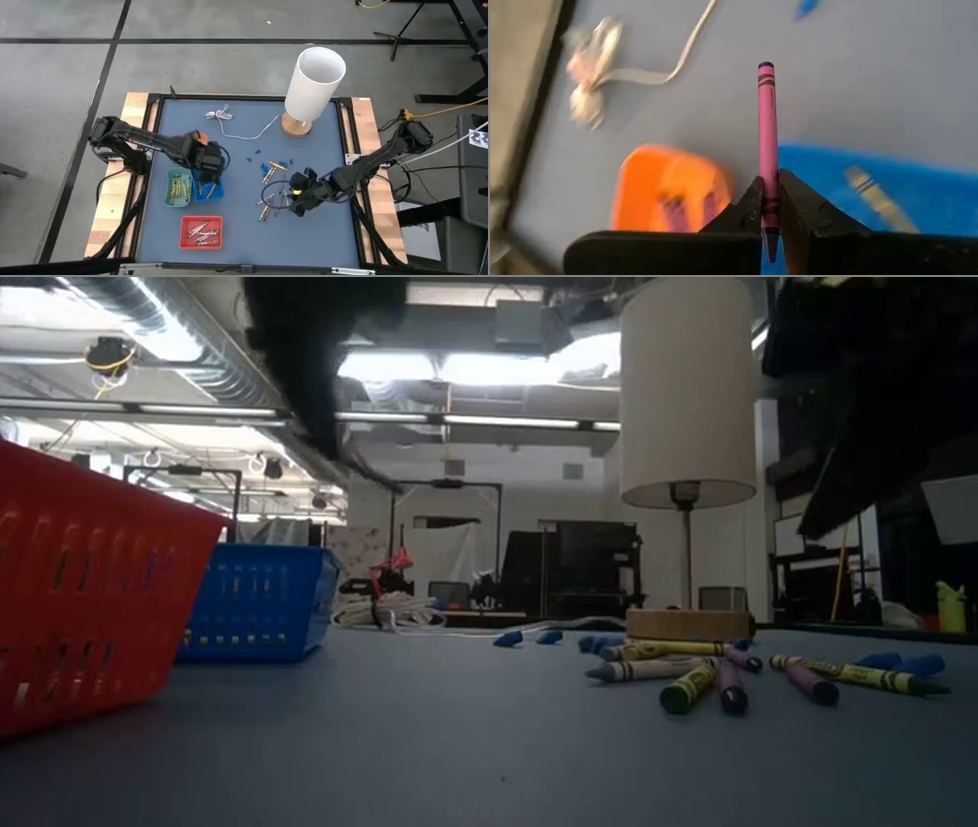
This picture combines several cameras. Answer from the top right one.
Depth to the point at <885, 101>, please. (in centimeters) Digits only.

21.7

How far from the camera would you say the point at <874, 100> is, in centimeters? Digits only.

22.0

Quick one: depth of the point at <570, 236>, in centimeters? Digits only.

33.4

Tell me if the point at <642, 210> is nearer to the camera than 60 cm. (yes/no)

yes

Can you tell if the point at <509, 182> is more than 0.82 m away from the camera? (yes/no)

no

